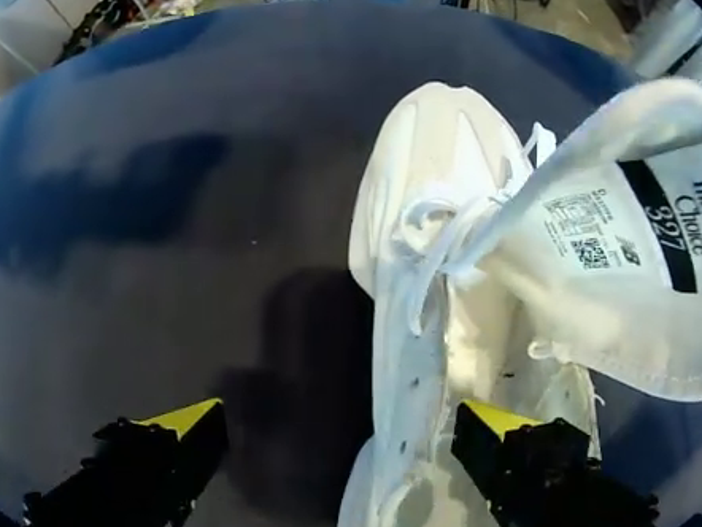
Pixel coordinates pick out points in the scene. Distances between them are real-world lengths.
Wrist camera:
If I drew a straight line from the point at (x=308, y=123) to the point at (x=266, y=403), how long would it be?
0.183 m
please estimate depth for the point at (x=248, y=134)
0.215 m
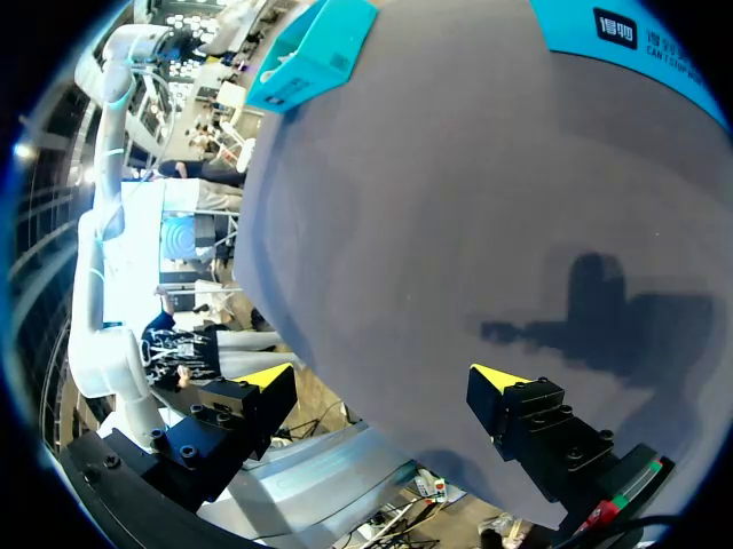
If I drew a straight line from the point at (x=415, y=241) to the point at (x=333, y=315), how long would it be?
0.207 m
please estimate depth for the point at (x=333, y=315)
0.424 m
